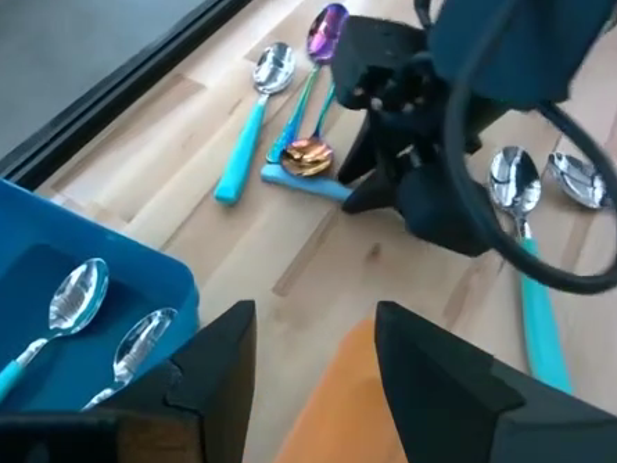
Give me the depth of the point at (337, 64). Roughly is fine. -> 28 cm.
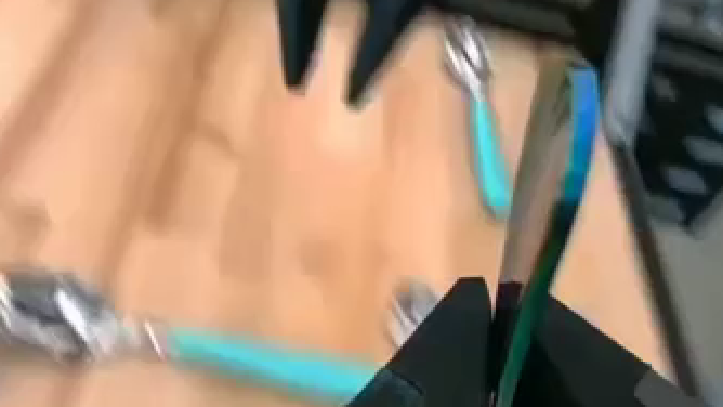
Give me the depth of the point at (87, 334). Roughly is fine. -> 35 cm.
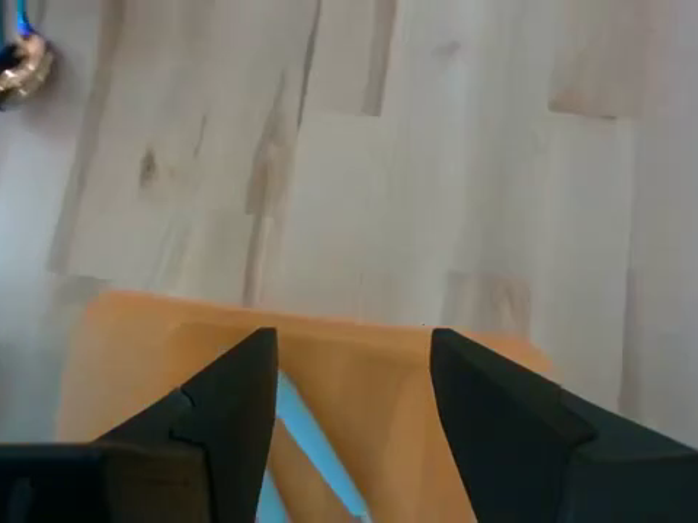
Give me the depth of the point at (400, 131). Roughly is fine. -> 26 cm.
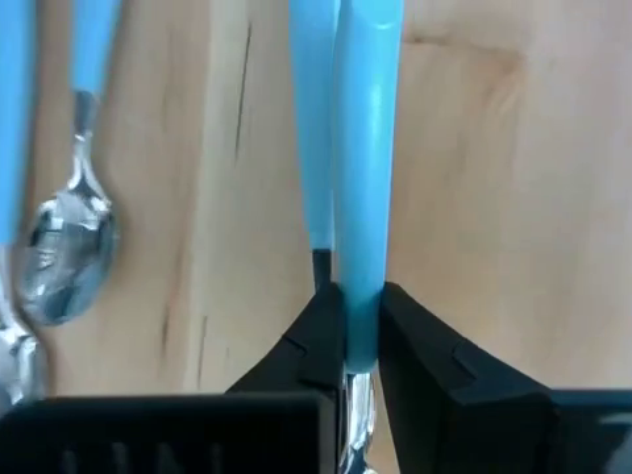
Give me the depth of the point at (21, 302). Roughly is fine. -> 13 cm.
